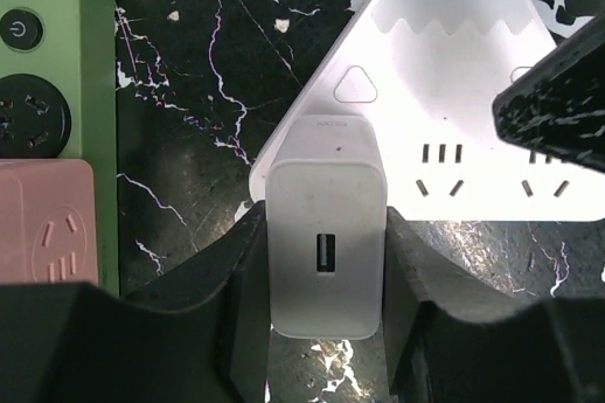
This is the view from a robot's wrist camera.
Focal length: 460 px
How wide is the white adapter @ (326, 183), so I know how far to open the claw?
Answer: 0.031 m wide.
How long is the white adapter @ (326, 183) please?
Answer: 0.069 m, roughly.
hey which is further back, the white adapter @ (326, 183) or the white triangular power strip @ (447, 28)
Answer: The white triangular power strip.
